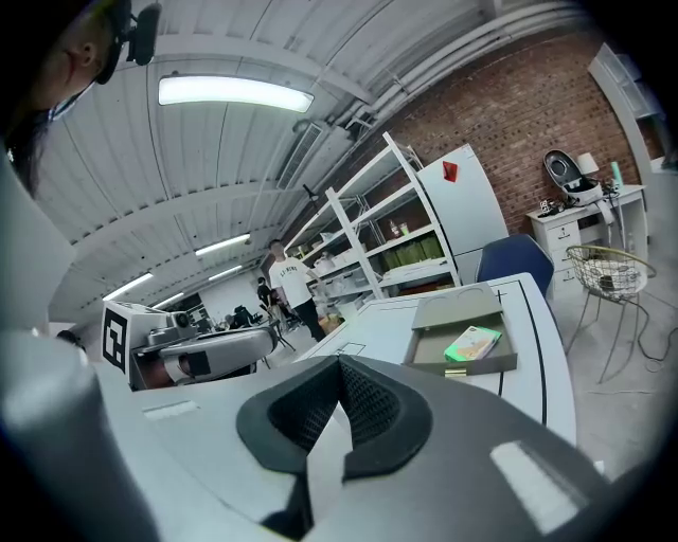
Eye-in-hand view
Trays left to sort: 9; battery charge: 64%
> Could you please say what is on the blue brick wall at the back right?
The brick wall is reddish-brown, not blue.
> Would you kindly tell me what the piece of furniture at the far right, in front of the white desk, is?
It is a chair with an open wire frame and thin legs.
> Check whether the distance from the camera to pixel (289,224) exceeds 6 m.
No
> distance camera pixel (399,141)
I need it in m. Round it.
1.7 m
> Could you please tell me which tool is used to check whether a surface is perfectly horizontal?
A spirit level
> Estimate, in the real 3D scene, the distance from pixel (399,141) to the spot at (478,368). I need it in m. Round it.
2.5 m
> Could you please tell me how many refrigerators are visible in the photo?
Just one
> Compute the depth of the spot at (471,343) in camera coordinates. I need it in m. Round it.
0.3 m
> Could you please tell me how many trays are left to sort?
There are 9 trays left to sort.
